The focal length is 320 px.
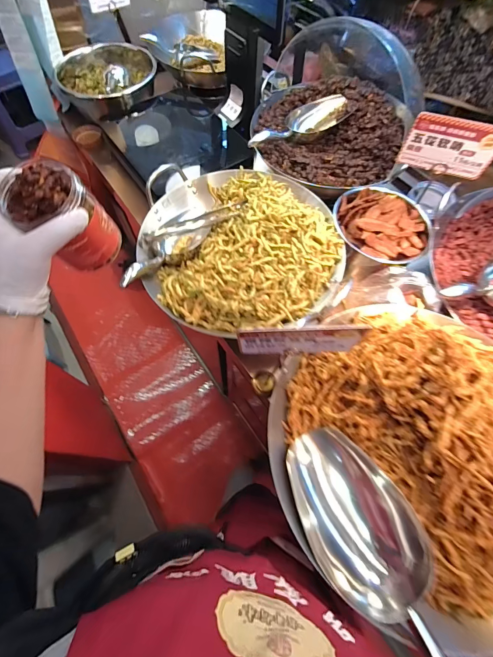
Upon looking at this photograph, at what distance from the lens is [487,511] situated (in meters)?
0.383

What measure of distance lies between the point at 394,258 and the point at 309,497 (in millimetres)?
430

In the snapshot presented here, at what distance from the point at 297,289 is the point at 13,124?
2.400 meters

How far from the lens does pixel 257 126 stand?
716 mm

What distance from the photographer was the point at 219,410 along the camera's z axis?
135.0cm

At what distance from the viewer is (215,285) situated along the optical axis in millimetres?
526

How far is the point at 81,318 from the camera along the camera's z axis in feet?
5.779

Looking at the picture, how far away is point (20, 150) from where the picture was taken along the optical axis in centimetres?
200.3

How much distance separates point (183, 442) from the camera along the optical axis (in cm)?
130.0

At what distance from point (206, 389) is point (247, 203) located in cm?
94.3

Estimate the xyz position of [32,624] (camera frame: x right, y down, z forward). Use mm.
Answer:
(-137, 185, 222)

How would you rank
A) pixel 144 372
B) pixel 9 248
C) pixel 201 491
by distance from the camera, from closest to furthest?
pixel 9 248
pixel 201 491
pixel 144 372

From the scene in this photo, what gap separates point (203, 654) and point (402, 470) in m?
0.313

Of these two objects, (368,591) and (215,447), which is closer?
(368,591)

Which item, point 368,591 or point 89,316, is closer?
point 368,591

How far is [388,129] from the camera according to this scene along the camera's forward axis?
654mm

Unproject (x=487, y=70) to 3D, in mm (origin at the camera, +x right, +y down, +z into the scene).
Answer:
(1075, -1161, 1346)

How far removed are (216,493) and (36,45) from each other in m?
1.518

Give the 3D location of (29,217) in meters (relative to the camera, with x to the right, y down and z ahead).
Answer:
(-0.203, -0.105, 0.280)

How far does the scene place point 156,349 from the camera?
152.7 cm

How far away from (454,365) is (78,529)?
86.7 cm

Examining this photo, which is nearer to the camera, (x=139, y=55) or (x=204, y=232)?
(x=204, y=232)

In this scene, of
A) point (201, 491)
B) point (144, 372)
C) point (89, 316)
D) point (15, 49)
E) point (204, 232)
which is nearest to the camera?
point (204, 232)
